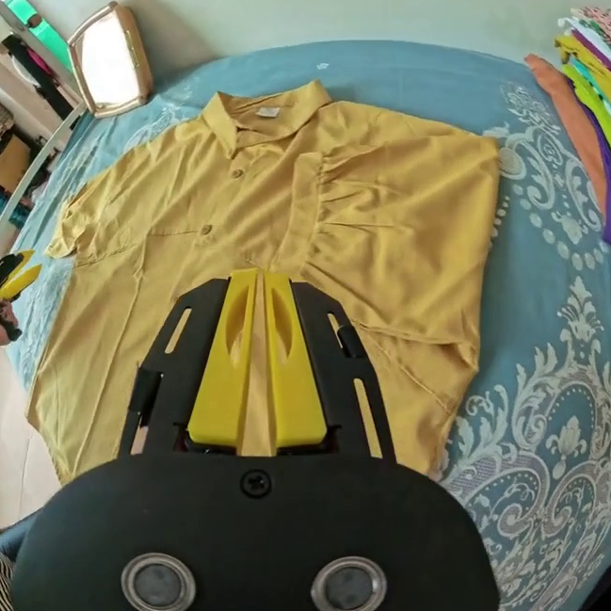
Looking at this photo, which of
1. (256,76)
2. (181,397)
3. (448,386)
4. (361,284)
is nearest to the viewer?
(181,397)

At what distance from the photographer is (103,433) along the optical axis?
0.29 metres

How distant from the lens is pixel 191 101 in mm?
494

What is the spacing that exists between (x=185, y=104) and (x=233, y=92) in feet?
0.48

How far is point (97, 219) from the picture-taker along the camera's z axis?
1.416 ft

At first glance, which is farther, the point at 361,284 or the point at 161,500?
the point at 361,284

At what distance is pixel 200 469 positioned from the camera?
4.7cm

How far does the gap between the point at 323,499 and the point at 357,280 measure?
250 mm

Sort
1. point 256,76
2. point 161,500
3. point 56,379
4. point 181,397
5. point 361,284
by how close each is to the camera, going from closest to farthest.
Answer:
point 161,500, point 181,397, point 361,284, point 56,379, point 256,76

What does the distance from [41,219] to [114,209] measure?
19.56 inches

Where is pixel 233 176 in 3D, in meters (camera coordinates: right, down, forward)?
(-0.109, -0.204, 0.371)

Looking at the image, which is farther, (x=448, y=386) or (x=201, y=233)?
(x=201, y=233)

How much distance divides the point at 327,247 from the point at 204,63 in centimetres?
79.5

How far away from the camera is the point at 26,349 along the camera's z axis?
0.39 m

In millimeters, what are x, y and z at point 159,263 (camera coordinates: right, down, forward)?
(-221, -63, 354)

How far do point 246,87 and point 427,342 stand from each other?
23.91 inches

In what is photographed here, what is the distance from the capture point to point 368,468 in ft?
0.18

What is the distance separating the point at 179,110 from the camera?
1.626 feet

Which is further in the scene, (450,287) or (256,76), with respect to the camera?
(256,76)

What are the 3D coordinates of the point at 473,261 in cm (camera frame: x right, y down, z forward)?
(17.6, -4.1, 24.6)

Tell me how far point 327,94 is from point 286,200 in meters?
0.21

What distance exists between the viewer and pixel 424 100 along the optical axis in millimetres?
333

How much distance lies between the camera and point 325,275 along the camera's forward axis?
11.51 inches
